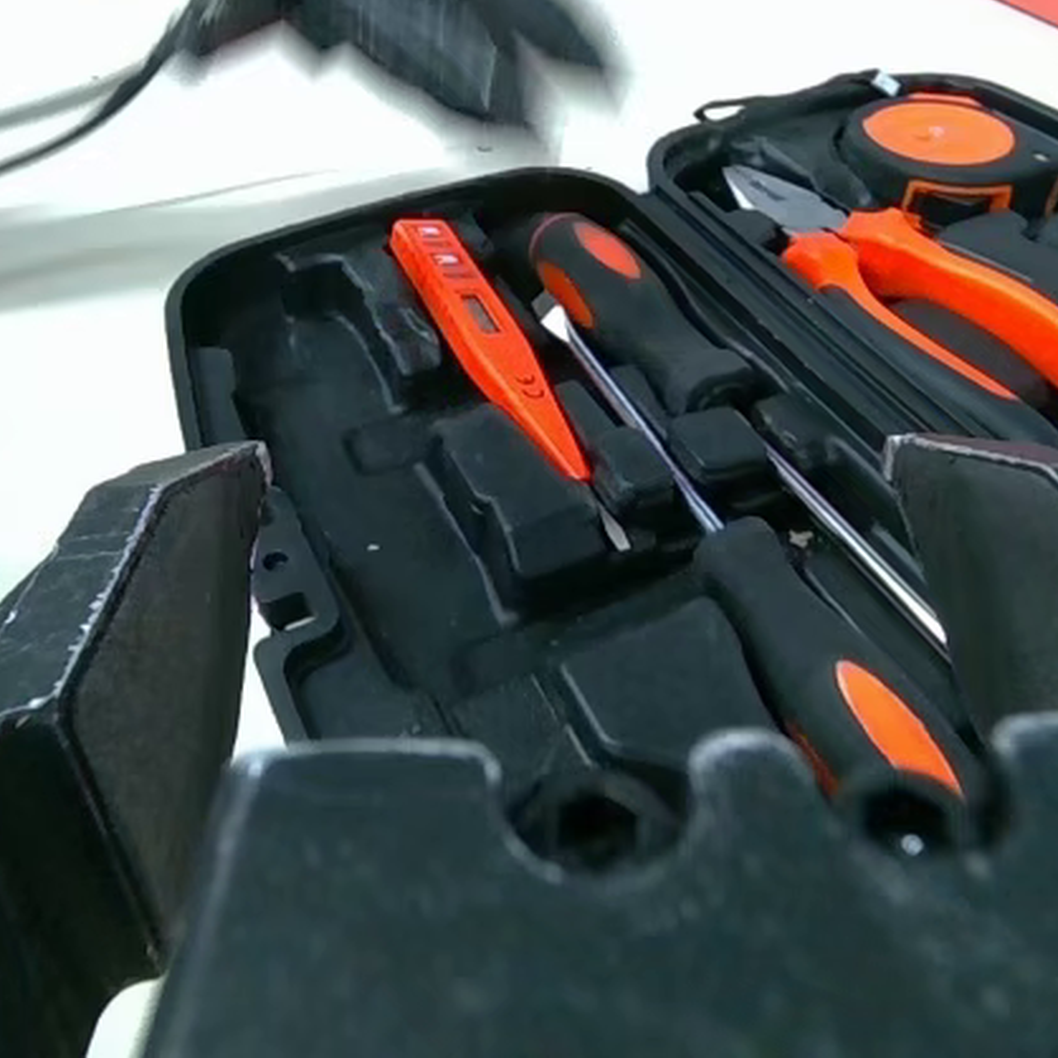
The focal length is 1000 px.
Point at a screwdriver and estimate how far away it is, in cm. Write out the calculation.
Pixel: (492, 350)
Edges: (465, 371), (522, 334)
Size in the image = sqrt((522 - 465)^2 + (371 - 334)^2) = 68 px
Physical size: about 1.7 cm
Distance = focal length * physical size / size in the image = 1000 * 1.7 / 68 = 25.0 cm
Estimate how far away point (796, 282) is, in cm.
25.7
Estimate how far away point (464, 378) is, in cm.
26.0
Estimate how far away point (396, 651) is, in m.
0.207
